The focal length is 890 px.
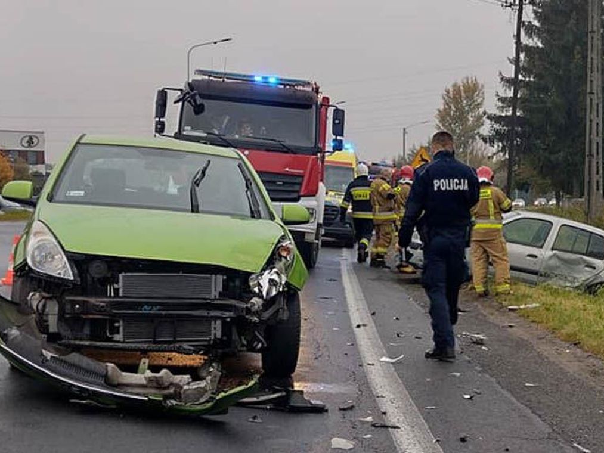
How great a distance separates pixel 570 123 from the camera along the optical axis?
170 feet

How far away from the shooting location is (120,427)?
485 centimetres

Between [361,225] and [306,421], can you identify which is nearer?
[306,421]

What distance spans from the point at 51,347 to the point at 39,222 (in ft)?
2.89

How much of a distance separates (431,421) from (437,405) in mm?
446

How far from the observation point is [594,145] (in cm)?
2235

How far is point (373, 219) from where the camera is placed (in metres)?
16.5

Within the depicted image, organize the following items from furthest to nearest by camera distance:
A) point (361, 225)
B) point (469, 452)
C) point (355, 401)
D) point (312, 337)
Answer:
point (361, 225), point (312, 337), point (355, 401), point (469, 452)

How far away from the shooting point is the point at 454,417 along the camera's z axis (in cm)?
559

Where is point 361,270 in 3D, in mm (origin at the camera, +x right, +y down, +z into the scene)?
(1043, 774, 15780)

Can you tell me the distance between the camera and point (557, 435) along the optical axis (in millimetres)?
5286

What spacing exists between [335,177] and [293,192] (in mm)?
10699

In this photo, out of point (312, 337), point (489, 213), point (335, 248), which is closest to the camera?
point (312, 337)

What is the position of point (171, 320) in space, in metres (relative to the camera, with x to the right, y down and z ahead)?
(-0.77, 0.55, 5.25)

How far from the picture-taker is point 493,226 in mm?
11976

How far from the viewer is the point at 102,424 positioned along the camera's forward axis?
4877 mm

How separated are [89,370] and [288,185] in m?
8.53

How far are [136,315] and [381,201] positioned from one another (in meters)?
11.5

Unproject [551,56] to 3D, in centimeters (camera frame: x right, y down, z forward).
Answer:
(1454, -991, 5202)

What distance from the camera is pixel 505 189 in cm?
4490

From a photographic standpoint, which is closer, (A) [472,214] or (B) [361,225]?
(A) [472,214]

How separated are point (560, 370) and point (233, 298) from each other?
330 centimetres
